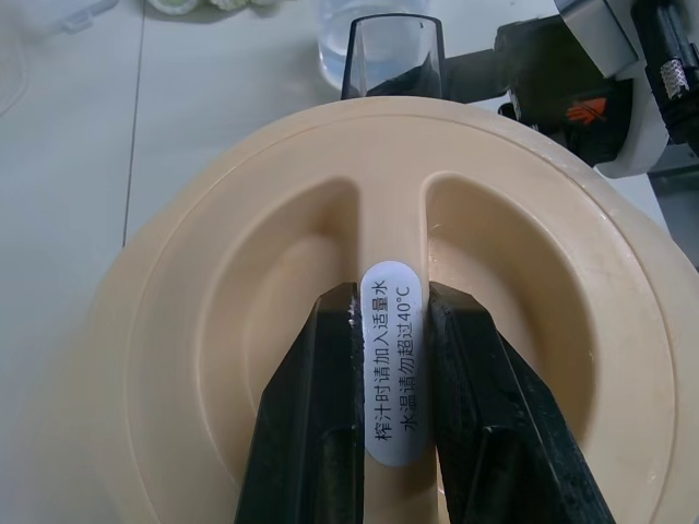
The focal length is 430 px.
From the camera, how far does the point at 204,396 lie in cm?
9.4

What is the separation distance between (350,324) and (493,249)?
2.25 inches

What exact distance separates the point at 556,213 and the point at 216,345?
0.291 feet

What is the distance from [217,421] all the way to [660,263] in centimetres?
10.9

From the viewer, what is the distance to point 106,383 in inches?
3.68

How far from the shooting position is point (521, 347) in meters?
0.105

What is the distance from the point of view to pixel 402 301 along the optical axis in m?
0.090

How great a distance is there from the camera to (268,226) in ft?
0.354

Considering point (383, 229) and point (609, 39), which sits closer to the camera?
point (383, 229)

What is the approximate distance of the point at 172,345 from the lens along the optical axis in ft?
0.317

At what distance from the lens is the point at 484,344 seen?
0.071m

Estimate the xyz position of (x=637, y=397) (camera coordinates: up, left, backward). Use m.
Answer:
(-0.028, -0.060, -0.088)

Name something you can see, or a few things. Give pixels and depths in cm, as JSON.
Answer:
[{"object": "round cream-yellow plastic lid", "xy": [220, 274], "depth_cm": 10.1}]

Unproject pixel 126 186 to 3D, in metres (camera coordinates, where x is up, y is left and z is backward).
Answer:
(0.055, 0.160, -0.305)

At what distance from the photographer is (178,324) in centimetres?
9.8

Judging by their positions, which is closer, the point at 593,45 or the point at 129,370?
the point at 129,370

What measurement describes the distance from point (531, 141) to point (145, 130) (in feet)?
0.974

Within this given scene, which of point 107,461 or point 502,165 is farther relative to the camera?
point 502,165
